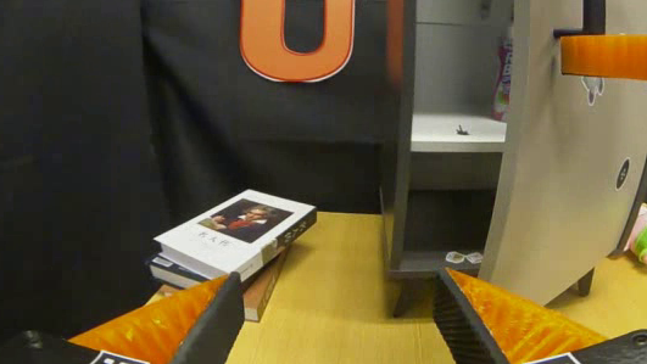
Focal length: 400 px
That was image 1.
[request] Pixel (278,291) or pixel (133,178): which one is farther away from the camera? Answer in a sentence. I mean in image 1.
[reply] Pixel (133,178) is further away.
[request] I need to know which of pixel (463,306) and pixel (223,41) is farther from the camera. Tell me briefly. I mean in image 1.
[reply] Pixel (223,41).
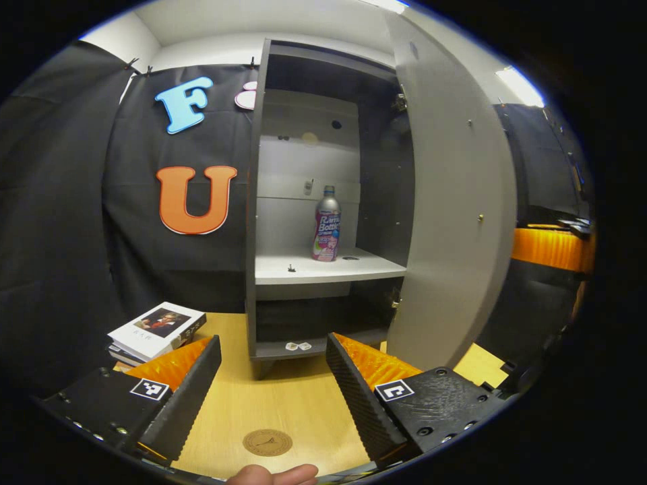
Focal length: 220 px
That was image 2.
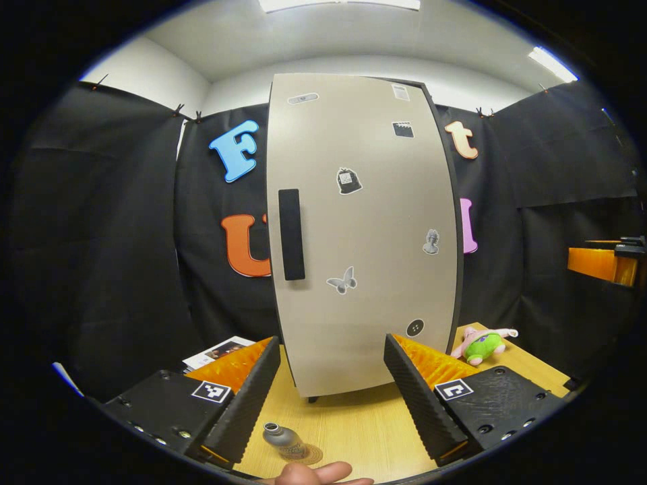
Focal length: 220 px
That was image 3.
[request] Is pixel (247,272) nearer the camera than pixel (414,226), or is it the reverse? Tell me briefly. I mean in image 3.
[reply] Pixel (414,226).
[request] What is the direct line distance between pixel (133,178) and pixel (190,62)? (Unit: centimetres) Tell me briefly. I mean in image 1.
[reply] Roughly 35.5 centimeters in a straight line.
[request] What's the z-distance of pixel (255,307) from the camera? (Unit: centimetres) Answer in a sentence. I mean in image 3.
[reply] I'd say 83.4 centimeters.
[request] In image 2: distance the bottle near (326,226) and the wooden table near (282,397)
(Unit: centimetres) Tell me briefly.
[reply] Around 47.0 centimeters, point to point.
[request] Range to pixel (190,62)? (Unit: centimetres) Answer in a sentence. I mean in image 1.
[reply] I'd estimate 85.9 centimeters.
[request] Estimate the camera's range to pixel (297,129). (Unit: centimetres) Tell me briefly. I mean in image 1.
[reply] Close to 89.6 centimeters.
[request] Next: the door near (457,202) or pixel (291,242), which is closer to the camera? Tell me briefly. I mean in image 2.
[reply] Going with the door near (457,202).
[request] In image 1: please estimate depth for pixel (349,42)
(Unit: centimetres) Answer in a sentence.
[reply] Its depth is about 80.3 centimeters.
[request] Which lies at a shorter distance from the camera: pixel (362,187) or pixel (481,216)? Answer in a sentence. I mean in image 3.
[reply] I'd say pixel (362,187).
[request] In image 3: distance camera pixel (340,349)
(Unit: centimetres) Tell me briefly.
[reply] 31.0 centimeters from the camera.
